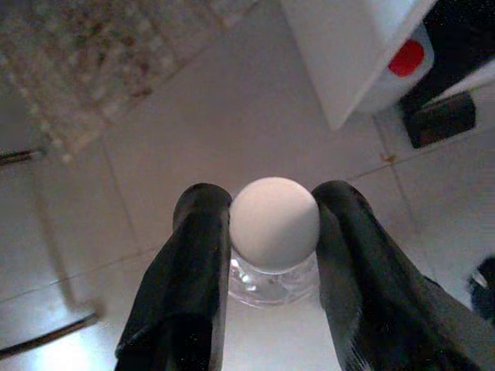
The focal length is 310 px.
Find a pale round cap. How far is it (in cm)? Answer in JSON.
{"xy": [274, 212], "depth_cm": 8.5}
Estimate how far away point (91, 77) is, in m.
0.736
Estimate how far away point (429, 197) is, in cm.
60.5
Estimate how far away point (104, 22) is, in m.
0.726
